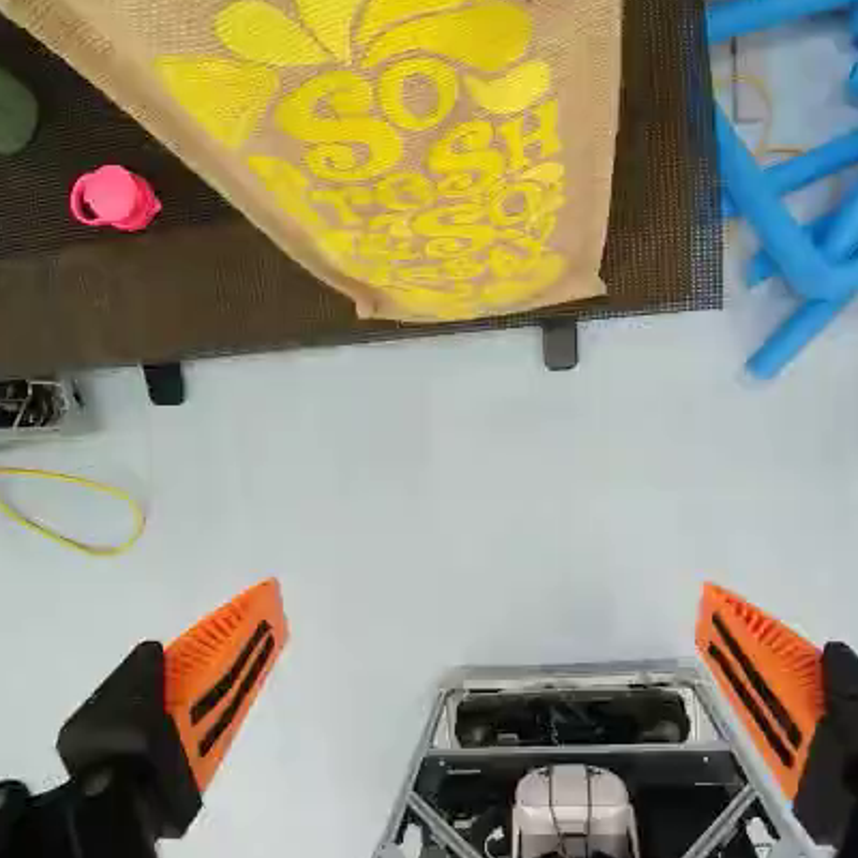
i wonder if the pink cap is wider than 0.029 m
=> Yes.
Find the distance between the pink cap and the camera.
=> About 0.440 m.
